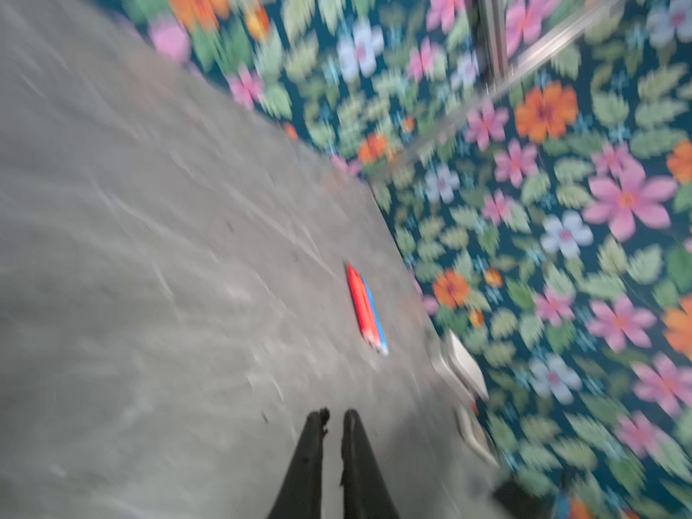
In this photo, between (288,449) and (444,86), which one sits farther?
(444,86)

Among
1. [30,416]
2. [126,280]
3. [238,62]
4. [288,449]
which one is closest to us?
[30,416]

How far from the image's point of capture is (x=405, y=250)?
842 mm

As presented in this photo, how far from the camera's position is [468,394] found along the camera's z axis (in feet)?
2.063

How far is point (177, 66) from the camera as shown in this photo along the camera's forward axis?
1.209 ft

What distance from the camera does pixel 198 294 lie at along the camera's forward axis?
9.56 inches

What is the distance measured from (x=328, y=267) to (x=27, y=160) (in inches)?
12.67

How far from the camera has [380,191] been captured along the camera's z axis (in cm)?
88.9

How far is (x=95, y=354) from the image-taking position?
6.61 inches

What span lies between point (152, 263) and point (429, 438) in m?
0.444

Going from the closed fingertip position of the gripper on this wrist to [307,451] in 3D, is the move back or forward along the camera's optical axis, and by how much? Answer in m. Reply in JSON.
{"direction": "back", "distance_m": 0.017}

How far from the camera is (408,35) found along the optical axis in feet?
1.771

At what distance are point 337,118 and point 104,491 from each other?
0.638m

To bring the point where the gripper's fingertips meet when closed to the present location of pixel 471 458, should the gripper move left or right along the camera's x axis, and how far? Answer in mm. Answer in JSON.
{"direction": "right", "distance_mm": 237}

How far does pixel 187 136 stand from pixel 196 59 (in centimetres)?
17.6

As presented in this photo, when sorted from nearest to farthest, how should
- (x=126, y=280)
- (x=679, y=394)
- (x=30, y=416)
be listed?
1. (x=30, y=416)
2. (x=126, y=280)
3. (x=679, y=394)

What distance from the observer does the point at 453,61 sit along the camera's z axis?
0.635 metres

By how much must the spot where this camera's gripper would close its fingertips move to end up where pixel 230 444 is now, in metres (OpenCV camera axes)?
(-0.080, 0.075, 0.114)

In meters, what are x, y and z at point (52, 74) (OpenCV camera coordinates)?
(-0.237, -0.140, 0.227)

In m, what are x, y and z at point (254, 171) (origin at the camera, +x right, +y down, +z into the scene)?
(-0.128, -0.112, 0.396)

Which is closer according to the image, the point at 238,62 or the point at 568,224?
the point at 238,62

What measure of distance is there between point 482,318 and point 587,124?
45.7 cm

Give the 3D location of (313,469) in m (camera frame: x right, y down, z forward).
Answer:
(-0.008, 0.048, 0.070)

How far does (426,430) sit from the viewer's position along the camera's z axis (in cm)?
45.3

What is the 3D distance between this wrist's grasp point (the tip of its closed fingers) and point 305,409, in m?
0.207

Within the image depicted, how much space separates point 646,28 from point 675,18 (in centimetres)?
3.9
